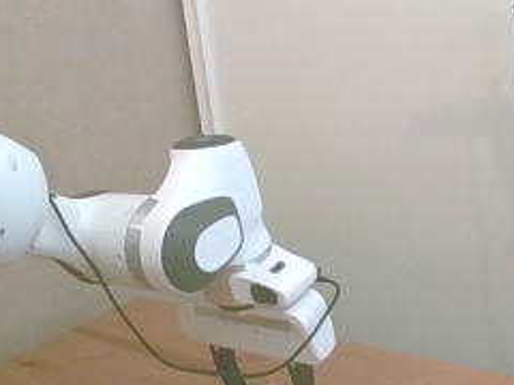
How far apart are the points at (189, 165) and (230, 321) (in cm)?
20.8
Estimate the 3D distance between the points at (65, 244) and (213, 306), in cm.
20.6
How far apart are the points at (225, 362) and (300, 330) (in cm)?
15.3
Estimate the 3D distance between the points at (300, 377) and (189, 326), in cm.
15.1
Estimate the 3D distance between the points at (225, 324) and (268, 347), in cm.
5.9
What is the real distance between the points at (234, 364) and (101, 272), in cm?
23.4
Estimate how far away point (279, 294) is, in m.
0.858
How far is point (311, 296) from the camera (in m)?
0.887
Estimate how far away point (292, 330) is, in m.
0.891
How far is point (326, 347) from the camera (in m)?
0.890
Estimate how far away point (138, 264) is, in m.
0.797
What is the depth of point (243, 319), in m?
0.934
